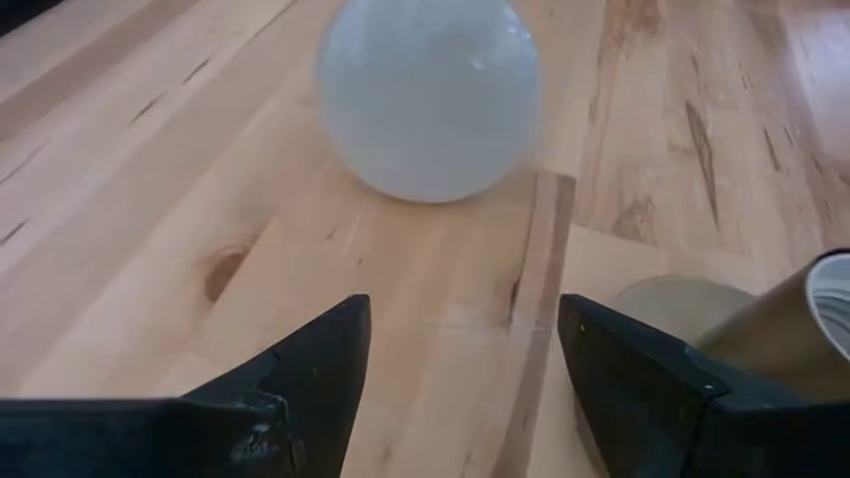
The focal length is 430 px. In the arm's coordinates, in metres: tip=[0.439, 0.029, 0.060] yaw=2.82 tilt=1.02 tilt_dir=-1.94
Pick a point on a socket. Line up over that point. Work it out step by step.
Socket: at (784, 331)
Where the gripper would land: (444, 398)
Offset right in the picture ≈ 0.076 m
Offset up in the picture ≈ -0.005 m (as if seen from straight overhead; perspective puts the point's pixel above the landing spot)
Picture right, in the arm's axes = (cos(yaw), sin(yaw)) = (cos(2.82), sin(2.82)) = (-0.949, 0.316)
Picture up, in the arm's axes = (-sin(yaw), cos(yaw)) = (-0.316, -0.949)
Move = offset right × picture right + offset up × picture up = 0.076 × (-0.949, 0.316) + (-0.005) × (-0.316, -0.949) = (-0.071, 0.029) m
New position = tip + move = (0.439, 0.029) + (-0.071, 0.029) = (0.368, 0.058) m
Length of the move = √((-0.071)² + 0.029²) = 0.077 m
Lined up before moving (within 0.02 m)? 0.077 ≥ 0.02, so no
